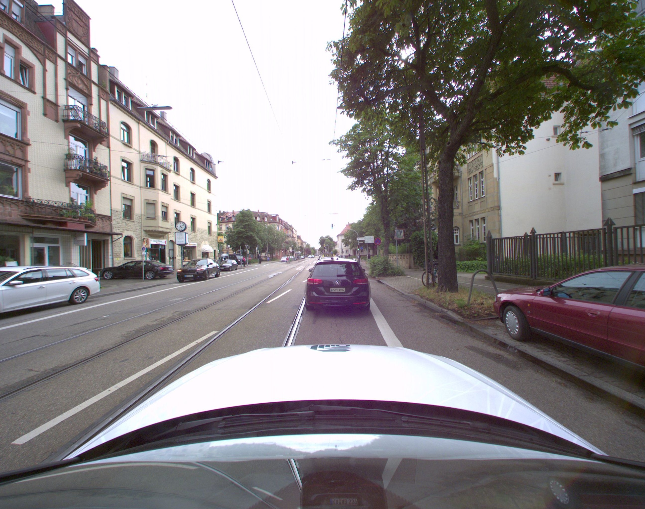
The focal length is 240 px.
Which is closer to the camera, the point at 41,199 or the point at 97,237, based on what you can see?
the point at 41,199

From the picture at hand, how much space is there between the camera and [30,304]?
7612 mm

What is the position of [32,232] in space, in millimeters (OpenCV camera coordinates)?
(-18080, -1245, 14814)

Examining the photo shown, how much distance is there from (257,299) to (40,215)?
681 inches

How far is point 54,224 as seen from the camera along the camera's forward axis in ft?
51.8

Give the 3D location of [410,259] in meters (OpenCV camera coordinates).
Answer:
(7.82, 0.61, 22.50)

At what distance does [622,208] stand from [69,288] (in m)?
23.7

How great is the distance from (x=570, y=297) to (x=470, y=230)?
878 inches

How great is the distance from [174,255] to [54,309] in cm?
2279

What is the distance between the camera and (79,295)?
30.1 feet

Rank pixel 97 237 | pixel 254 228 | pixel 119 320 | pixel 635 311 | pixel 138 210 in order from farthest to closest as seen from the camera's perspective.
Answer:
pixel 254 228 > pixel 138 210 > pixel 97 237 > pixel 119 320 > pixel 635 311

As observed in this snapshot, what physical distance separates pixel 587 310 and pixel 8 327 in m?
11.8

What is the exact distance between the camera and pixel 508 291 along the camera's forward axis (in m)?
4.72

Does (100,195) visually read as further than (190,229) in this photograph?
No

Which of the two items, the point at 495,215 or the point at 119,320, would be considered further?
the point at 495,215

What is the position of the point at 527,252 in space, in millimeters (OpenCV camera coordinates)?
(8214, -23, 9864)

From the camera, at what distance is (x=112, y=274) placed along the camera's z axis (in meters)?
18.3

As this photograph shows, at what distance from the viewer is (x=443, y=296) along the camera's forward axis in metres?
7.56

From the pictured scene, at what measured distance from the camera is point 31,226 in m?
14.0

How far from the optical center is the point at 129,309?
7.67 metres

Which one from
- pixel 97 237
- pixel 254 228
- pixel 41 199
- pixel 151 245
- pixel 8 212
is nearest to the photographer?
pixel 8 212

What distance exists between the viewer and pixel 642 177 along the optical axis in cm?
1077

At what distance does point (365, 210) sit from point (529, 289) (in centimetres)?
4569
